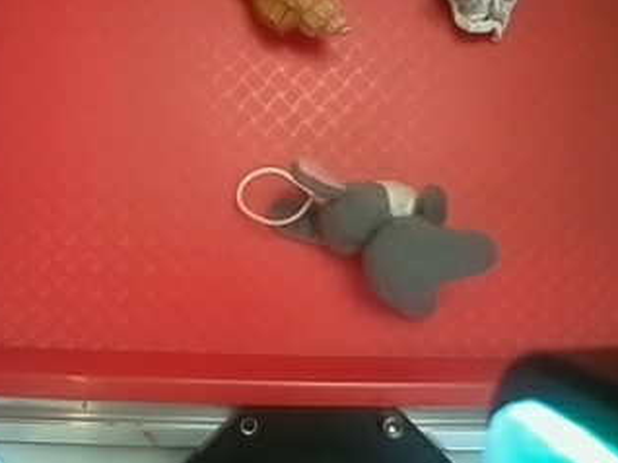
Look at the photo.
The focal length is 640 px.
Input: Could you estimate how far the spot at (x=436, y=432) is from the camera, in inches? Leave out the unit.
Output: 11.0
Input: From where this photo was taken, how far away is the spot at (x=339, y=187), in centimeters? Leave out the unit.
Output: 25.7
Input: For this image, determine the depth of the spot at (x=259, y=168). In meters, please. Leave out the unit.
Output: 0.275
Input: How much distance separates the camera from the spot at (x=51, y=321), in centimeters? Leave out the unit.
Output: 26.3
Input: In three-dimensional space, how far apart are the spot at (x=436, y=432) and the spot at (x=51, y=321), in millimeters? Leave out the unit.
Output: 169
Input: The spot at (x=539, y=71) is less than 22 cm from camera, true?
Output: nope
